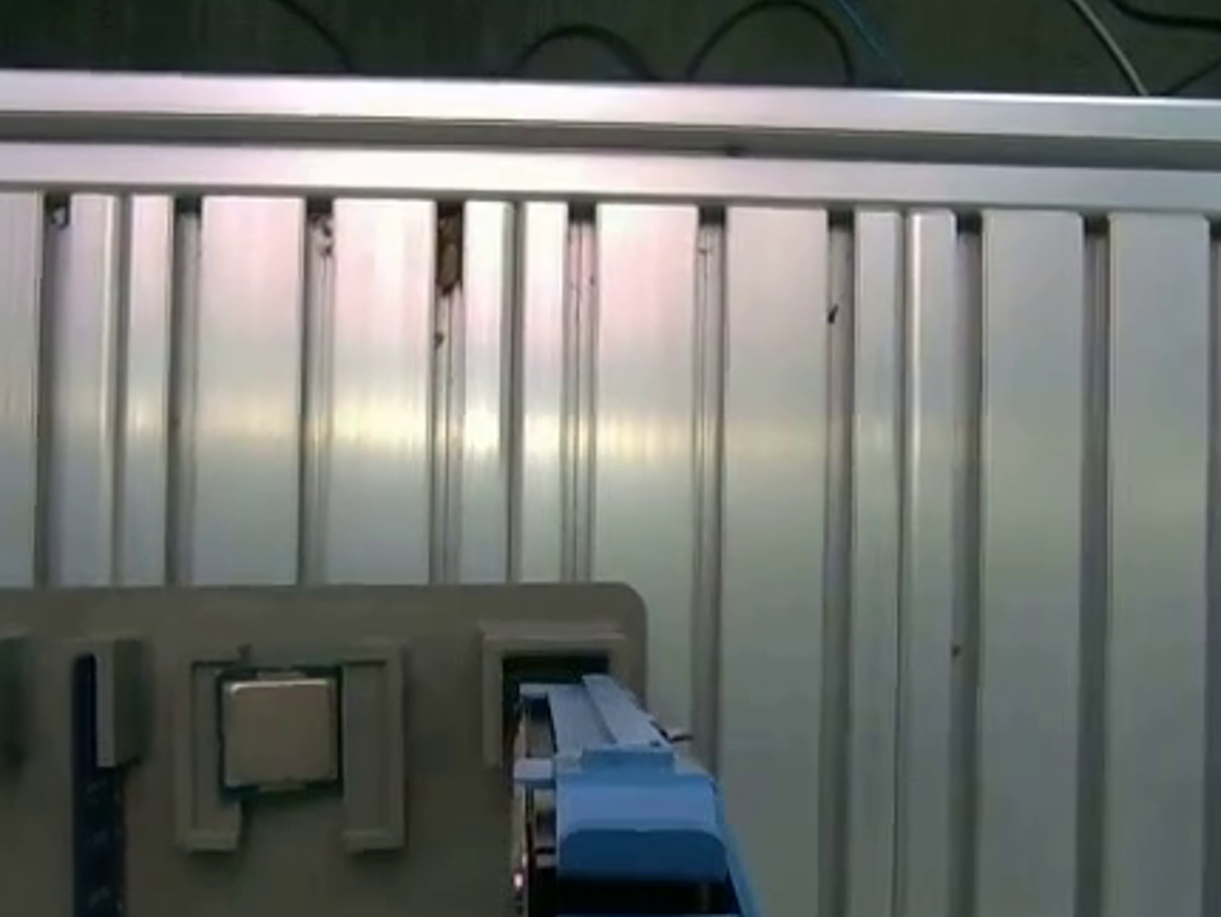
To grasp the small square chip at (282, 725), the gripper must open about 3.2 cm.
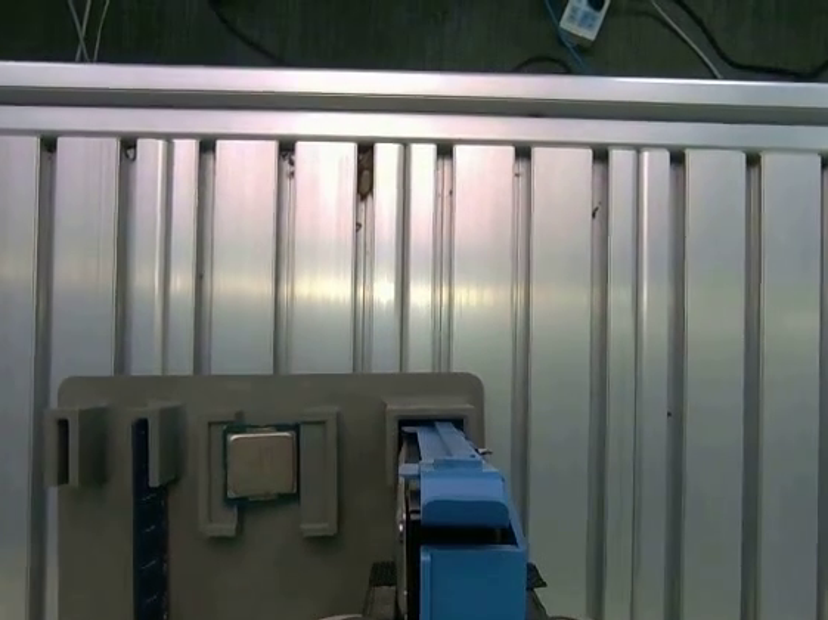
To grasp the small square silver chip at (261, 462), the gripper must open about 3.2 cm.
